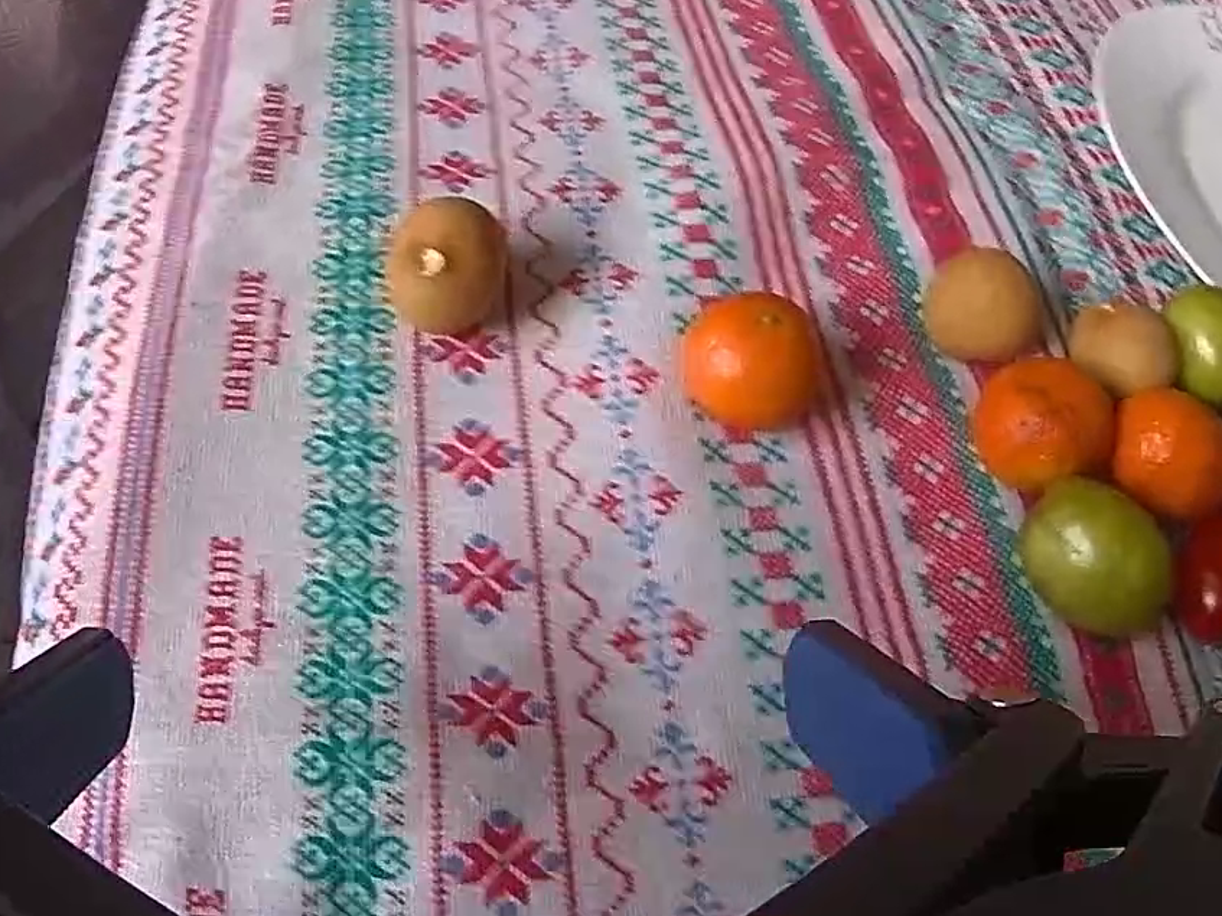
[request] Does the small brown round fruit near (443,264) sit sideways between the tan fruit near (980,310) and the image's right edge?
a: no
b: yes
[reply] a
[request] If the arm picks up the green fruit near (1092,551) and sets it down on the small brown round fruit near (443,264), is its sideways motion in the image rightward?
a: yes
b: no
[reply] b
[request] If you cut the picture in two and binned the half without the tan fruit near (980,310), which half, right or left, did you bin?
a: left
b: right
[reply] a
